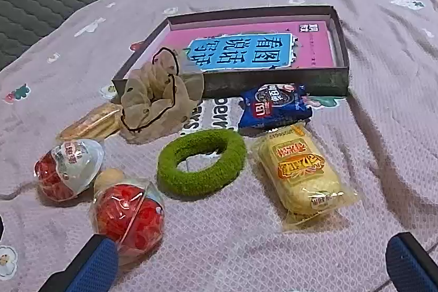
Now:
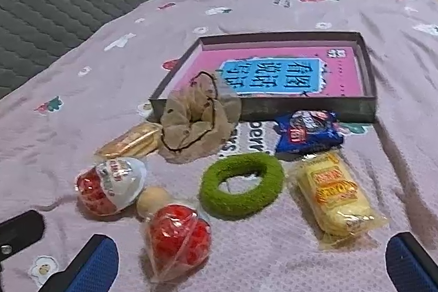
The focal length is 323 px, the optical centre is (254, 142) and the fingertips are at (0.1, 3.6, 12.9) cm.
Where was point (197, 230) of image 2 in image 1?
[145, 211]
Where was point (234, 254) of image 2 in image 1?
[189, 237]
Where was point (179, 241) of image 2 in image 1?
[124, 224]
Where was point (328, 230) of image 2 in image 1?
[292, 209]
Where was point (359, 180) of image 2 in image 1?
[327, 154]
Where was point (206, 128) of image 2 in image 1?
[166, 105]
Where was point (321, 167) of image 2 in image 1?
[285, 140]
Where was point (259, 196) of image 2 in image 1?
[217, 173]
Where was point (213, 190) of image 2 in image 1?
[169, 169]
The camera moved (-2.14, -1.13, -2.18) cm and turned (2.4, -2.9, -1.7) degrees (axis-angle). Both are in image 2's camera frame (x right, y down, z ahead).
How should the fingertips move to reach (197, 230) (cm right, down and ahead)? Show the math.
Same point in image 1: (145, 211)
Lens distortion: too large to triangulate
Depth ~ 21.4 cm
Right of the camera ~ -3.9 cm
Down from the camera ~ 6.0 cm
From the fingertips = (right, down, depth) - fingertips = (-3.9, 6.0, 21.4) - (0.1, 3.6, 12.9) = (-4.0, 2.4, 8.5) cm
Would closing now pinch that exact spot? no
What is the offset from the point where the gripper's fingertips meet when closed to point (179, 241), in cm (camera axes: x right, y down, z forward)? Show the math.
Same point in image 1: (124, 224)
Lens distortion: too large to triangulate
Depth ~ 20.3 cm
Right of the camera ~ -5.0 cm
Down from the camera ~ 6.6 cm
From the fingertips = (right, down, depth) - fingertips = (-5.0, 6.6, 20.3) - (0.1, 3.6, 12.9) = (-5.1, 3.0, 7.4) cm
Would closing now pinch that exact spot? no
